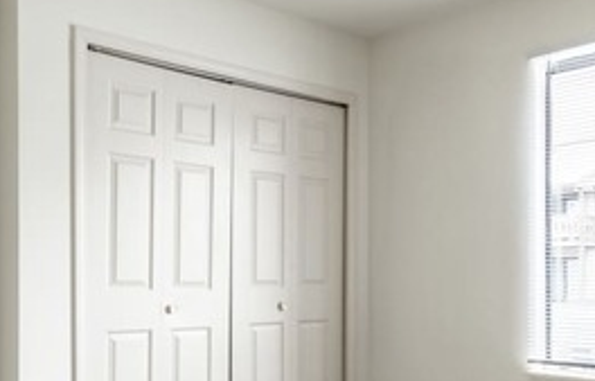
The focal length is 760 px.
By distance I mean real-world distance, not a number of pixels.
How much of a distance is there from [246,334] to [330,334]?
0.57 metres

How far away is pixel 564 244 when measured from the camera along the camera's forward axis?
3.44m

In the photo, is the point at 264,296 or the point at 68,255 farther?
the point at 264,296

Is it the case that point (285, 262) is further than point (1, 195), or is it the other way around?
point (285, 262)

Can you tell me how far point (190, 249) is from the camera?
3701 millimetres

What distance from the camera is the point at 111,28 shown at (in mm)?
3487

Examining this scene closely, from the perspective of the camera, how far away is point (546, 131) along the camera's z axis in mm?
3574

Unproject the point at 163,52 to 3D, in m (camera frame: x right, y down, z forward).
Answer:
(-0.60, -0.61, 3.64)

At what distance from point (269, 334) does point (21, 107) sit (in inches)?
63.9

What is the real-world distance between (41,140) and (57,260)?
0.49m

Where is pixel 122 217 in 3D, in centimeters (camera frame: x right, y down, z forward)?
(-77, 13, 349)

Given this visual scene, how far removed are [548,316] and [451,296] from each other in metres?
0.55

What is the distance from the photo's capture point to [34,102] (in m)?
3.24

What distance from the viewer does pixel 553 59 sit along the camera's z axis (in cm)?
357

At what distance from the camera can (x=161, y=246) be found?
360cm

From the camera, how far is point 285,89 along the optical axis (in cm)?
411

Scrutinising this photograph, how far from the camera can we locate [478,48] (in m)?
3.87

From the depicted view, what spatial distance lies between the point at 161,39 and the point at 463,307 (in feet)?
6.39

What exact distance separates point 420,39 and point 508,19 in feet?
1.92

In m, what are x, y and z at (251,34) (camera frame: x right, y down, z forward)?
(-0.22, -0.77, 3.99)
